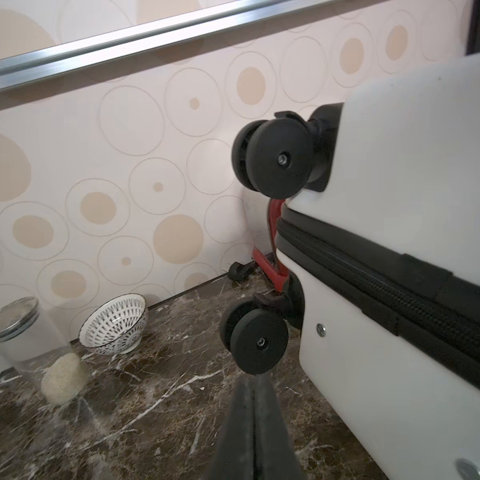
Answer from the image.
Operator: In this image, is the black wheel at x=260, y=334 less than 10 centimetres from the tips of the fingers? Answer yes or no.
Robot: No.
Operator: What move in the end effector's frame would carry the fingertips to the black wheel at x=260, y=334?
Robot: 0.6 centimetres right, 9.3 centimetres down and 11.8 centimetres forward.
